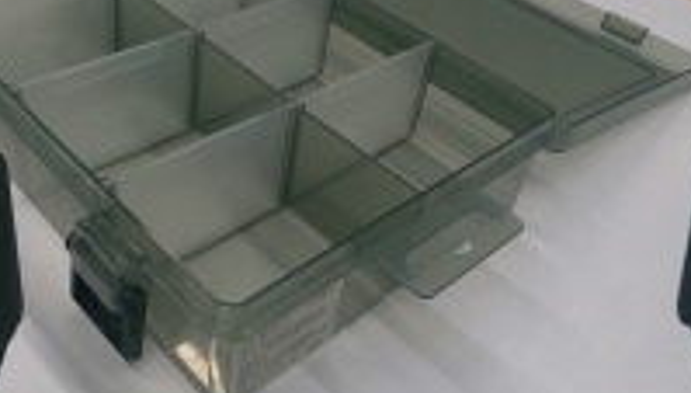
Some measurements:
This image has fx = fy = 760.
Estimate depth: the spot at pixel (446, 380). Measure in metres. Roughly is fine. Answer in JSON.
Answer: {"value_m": 0.21}
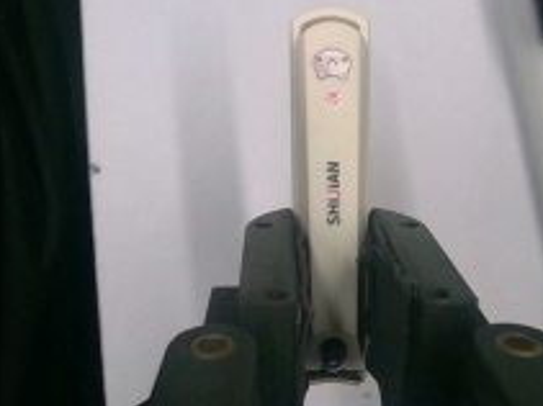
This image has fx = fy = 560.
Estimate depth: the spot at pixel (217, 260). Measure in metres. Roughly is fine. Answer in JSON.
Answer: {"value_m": 0.16}
